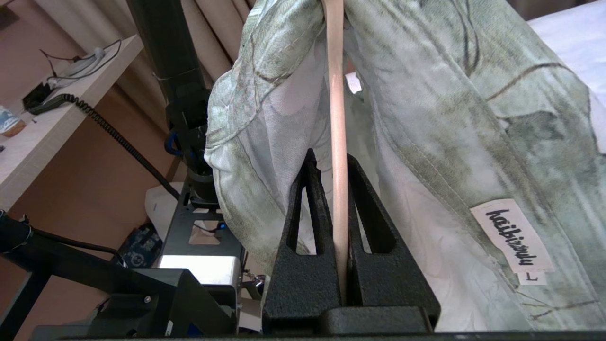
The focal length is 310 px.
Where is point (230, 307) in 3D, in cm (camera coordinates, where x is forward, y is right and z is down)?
(49.5, -11.9, 22.2)

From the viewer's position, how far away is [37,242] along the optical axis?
0.711 ft

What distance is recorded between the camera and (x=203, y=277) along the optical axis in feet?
1.693

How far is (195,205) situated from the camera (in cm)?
59.9

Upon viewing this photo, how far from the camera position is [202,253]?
0.545 meters

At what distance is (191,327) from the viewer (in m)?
0.320

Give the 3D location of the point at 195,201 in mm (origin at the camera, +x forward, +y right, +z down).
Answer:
(594, -211, 57)

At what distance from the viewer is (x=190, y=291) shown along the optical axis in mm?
308

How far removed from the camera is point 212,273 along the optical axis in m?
0.521

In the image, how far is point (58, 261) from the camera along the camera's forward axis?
230 mm

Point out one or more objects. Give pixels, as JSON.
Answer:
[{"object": "collar", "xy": [331, 161]}]
